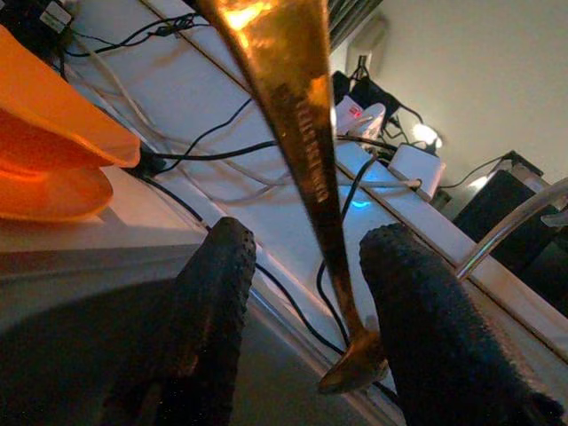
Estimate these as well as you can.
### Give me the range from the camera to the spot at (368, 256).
9.8 cm

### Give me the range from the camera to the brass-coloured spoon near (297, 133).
6.3 cm

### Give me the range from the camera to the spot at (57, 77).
33.3 cm

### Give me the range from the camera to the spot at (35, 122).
18.5 cm

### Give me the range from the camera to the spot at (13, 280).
17.8 cm

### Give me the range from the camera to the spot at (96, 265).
24.4 cm

